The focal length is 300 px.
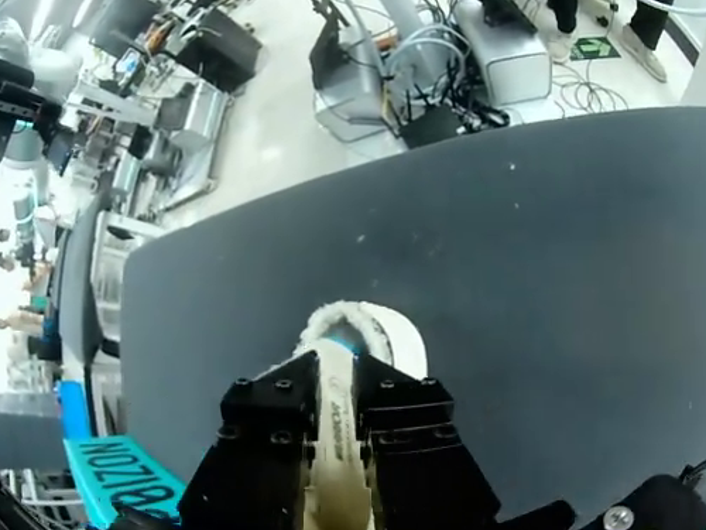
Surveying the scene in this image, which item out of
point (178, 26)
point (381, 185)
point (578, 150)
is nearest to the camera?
point (578, 150)

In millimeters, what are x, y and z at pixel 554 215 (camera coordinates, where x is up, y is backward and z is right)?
(30, -164, 134)

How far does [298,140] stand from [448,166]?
1.283 m

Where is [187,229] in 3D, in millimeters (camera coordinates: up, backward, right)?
(47, -371, -232)

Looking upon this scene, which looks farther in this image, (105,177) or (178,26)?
(105,177)

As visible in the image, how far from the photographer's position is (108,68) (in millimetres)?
1880

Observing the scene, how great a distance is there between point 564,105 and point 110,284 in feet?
11.219

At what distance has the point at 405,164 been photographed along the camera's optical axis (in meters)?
0.224

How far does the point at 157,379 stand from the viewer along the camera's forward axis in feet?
1.188

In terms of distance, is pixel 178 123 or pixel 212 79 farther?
pixel 212 79

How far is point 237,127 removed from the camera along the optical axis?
1.620 meters

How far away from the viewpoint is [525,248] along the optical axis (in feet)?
0.563

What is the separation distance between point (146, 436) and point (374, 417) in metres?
0.541

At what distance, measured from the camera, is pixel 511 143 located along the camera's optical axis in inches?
7.24

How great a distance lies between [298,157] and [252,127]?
1.675ft

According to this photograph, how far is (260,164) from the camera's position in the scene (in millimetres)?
1435

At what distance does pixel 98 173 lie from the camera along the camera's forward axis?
257.4cm
